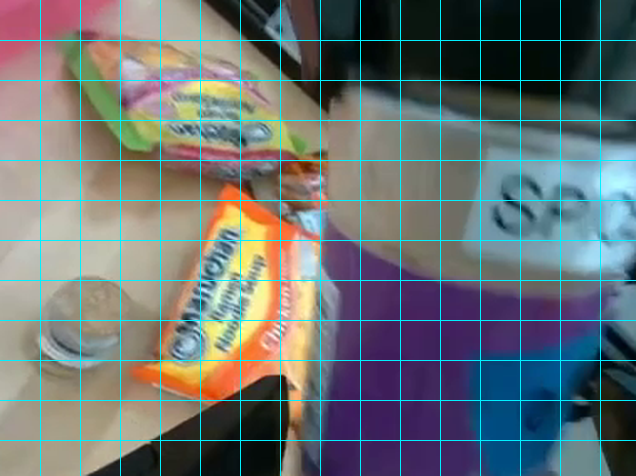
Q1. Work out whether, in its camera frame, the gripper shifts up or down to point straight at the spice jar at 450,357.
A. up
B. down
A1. A

